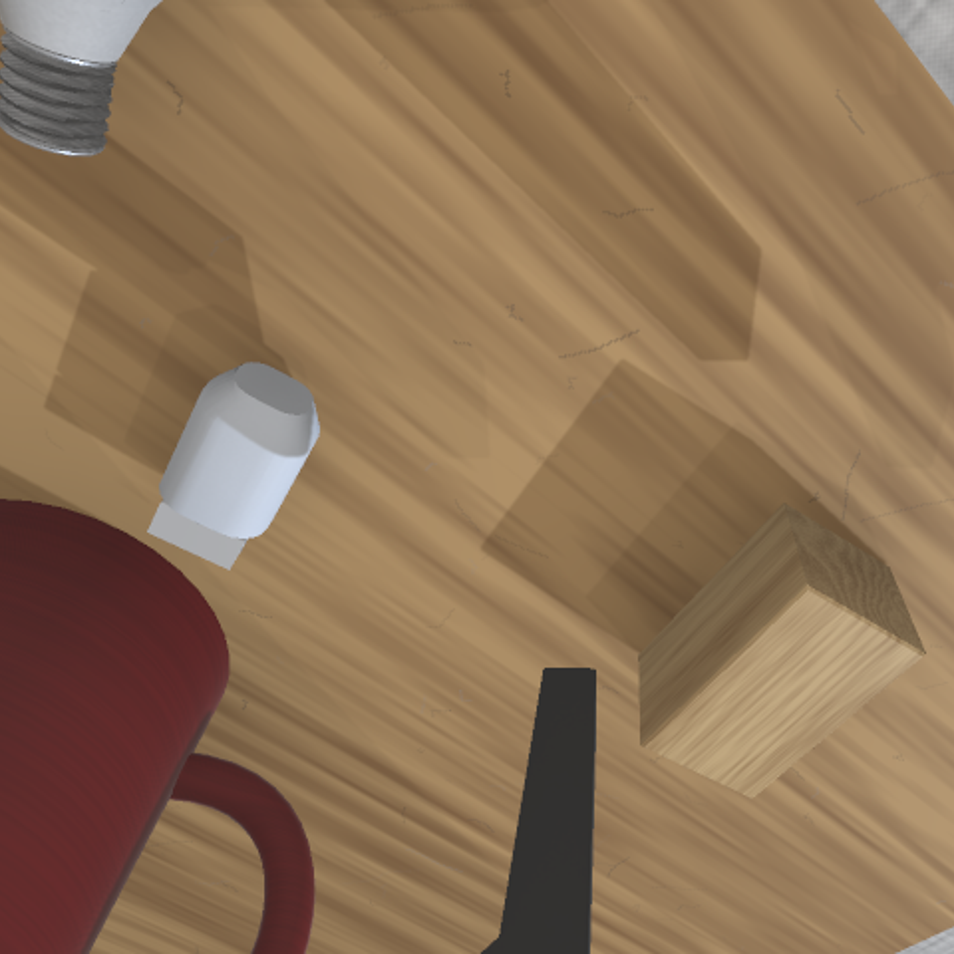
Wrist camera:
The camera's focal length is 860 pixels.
Query: The gripper must shift which way to line up with point [863, 412], left or right?
Result: right
Query: Distance the end effector must still advance to come level with the block at [774, 654]? Report lengths in cm.
Result: 1.9 cm
Query: Euclidean distance, fingertips → the plug at [235, 462]? Report lengths in cm.
Result: 10.8 cm
